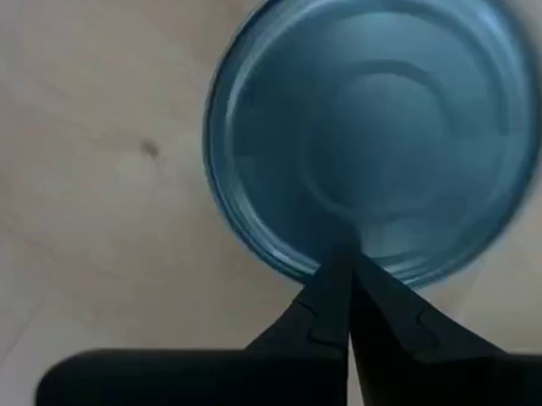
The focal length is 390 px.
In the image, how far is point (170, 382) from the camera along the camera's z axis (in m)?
0.036

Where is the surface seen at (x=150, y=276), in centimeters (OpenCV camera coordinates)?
(-3.8, 2.4, 13.1)

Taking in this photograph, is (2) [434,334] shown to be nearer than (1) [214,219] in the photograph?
Yes

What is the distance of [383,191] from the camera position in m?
0.117

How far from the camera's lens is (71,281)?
0.130 m

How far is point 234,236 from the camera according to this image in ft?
0.431

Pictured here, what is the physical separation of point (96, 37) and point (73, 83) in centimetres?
1.6

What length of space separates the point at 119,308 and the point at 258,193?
60mm

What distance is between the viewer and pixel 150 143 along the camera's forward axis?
129mm

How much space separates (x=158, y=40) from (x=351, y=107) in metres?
0.066

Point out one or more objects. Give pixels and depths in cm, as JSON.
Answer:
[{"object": "blue-grey tin", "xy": [373, 125], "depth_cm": 11.4}]

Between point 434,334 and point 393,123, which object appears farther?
point 393,123

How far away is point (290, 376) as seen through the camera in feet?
0.113

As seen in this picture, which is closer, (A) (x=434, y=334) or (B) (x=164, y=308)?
(A) (x=434, y=334)

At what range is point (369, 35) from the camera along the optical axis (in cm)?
10.9

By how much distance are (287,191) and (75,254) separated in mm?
71

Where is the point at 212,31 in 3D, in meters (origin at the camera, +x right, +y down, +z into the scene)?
(-0.019, -0.056, 0.127)

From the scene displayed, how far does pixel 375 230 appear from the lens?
0.119 metres
